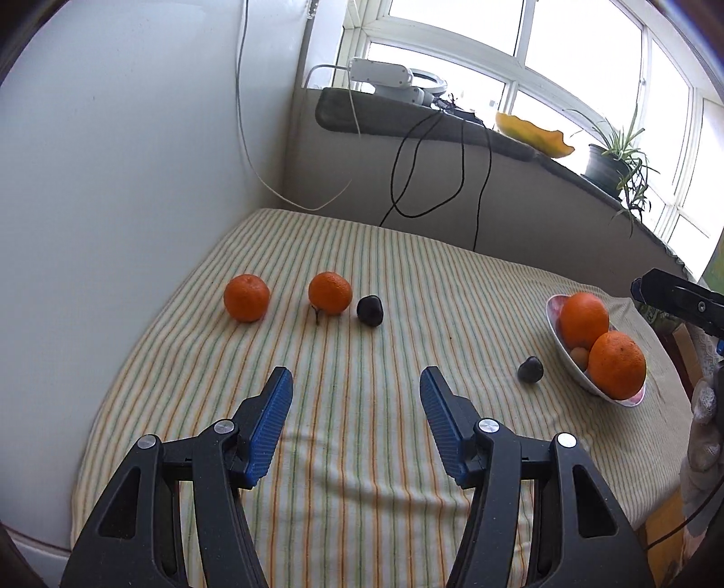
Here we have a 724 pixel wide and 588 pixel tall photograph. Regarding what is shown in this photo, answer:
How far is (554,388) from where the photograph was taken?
20.6 cm

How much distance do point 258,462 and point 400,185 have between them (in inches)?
18.77

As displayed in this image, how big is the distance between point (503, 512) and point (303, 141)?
0.537 metres

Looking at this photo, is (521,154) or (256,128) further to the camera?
(521,154)

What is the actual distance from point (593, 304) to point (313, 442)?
30.1 cm

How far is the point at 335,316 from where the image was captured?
238 millimetres

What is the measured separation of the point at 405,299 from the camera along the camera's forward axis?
0.274m

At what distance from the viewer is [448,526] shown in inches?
4.48

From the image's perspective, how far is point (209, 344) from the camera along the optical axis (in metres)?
0.186

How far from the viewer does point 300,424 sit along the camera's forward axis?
15.5 cm

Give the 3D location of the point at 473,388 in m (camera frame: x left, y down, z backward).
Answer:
(-0.091, 0.068, -0.196)

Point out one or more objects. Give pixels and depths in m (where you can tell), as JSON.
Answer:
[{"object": "dark plum", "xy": [370, 309], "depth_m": 0.226}, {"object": "floral bowl", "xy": [554, 309], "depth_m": 0.270}, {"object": "potted plant", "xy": [611, 158]}, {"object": "striped cloth", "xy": [362, 475], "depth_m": 0.135}]

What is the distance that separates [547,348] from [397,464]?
8.64 inches

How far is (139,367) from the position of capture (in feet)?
0.504

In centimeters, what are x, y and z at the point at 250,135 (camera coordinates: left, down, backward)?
(13.6, -21.3, -29.2)

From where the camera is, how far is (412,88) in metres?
0.396

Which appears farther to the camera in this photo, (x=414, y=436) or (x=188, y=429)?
(x=414, y=436)

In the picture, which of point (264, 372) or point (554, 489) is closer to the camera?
point (554, 489)
